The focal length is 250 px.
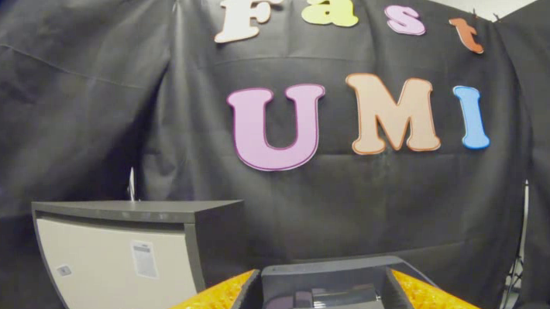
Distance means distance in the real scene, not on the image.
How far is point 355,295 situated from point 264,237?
33.0 centimetres

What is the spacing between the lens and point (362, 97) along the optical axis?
721 mm

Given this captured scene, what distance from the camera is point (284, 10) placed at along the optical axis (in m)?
0.817

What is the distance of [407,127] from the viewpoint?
0.707m

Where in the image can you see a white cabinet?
(115, 266)

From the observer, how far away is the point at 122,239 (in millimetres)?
240

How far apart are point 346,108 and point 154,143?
565 millimetres

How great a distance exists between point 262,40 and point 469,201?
0.947 m

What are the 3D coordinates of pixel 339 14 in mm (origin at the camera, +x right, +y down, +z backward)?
(210, -629, -819)

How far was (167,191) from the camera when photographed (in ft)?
2.096

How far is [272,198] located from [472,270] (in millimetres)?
786

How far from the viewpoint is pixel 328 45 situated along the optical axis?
770mm

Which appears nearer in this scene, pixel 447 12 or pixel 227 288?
pixel 227 288

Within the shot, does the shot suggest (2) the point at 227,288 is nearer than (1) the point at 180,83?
Yes

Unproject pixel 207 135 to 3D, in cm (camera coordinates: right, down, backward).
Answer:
(-19.2, -6.4, -69.7)

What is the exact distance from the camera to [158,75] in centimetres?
70.1

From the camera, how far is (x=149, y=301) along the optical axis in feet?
0.751
